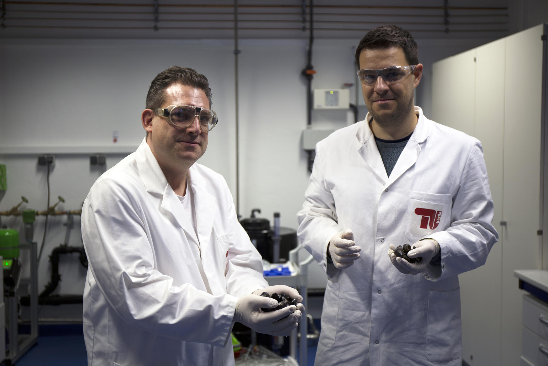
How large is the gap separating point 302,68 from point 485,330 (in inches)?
91.5

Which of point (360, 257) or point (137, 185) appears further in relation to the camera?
point (360, 257)

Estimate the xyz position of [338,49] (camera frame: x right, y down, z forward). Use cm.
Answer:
(55, -112, 329)

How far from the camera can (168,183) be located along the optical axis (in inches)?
45.6

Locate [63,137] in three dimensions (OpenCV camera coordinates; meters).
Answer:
(-1.74, -0.37, 3.22)

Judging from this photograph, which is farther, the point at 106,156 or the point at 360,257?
the point at 106,156

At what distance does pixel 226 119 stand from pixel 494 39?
91.9 inches

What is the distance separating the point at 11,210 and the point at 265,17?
2.58 m

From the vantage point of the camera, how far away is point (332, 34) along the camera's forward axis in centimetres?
329

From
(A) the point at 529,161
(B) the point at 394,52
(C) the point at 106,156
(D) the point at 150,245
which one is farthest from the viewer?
(C) the point at 106,156

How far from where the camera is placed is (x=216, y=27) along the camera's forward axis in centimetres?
321

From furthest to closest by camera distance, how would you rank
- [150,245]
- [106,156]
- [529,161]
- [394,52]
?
[106,156], [529,161], [394,52], [150,245]

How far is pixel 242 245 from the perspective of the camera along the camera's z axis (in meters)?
1.29

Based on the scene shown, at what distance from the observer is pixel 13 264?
2.67m

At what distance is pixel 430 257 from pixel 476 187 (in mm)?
309

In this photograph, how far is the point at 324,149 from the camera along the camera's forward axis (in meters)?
1.55

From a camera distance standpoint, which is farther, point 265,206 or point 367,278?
point 265,206

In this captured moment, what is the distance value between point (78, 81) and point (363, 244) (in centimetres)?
285

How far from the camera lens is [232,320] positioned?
0.97m

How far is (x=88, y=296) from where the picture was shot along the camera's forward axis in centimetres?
108

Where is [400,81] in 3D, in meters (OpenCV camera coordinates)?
(0.42, -0.34, 1.29)

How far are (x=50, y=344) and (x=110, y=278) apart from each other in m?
2.65

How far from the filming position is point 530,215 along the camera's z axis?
6.77ft
